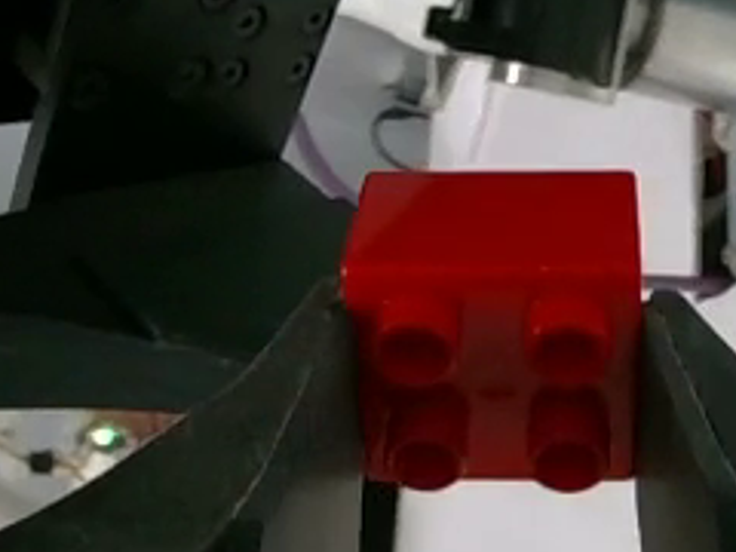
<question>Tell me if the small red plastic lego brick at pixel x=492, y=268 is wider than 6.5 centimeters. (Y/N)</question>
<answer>N</answer>
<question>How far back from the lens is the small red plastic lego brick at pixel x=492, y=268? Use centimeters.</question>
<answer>The small red plastic lego brick at pixel x=492, y=268 sits about 12 centimeters away.</answer>
